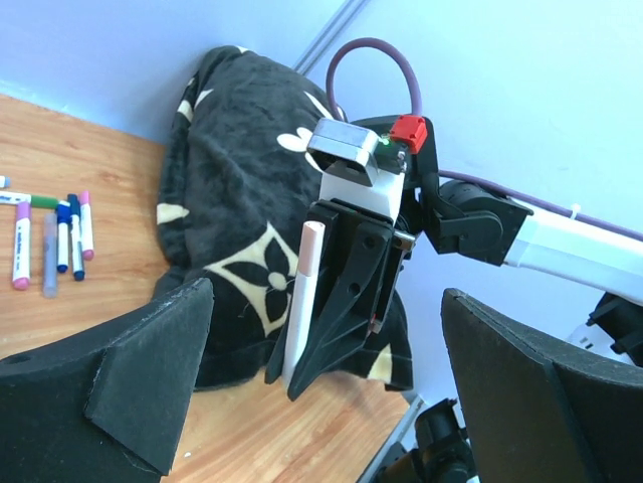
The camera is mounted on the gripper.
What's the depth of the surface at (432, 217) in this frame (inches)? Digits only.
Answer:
13.3
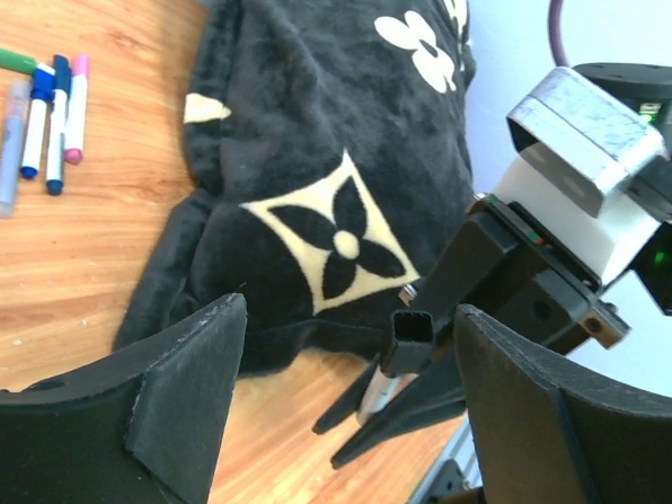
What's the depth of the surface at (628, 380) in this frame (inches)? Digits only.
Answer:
24.2
